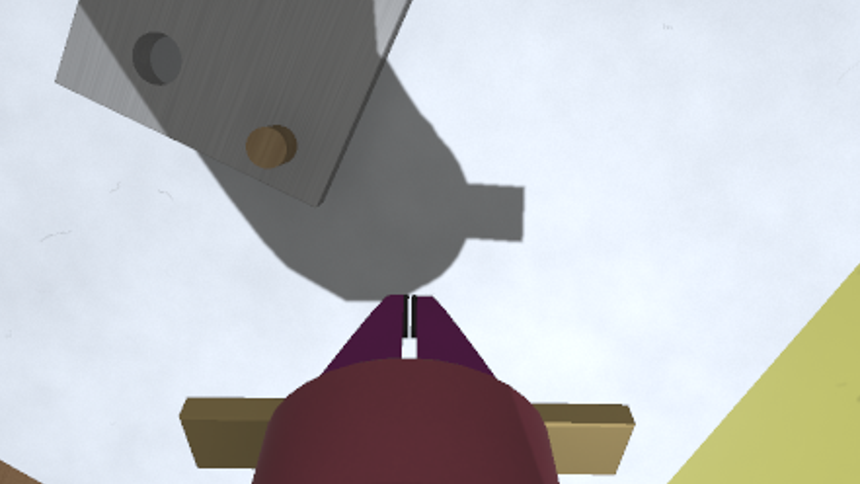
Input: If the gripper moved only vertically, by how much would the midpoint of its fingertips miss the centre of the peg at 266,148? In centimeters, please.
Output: 6.8
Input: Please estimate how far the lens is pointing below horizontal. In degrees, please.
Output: 74
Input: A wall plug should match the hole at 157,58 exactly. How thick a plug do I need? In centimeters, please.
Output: 1.9
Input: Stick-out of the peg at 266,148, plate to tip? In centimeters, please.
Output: 1.3
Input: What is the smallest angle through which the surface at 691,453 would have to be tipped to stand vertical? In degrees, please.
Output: 89
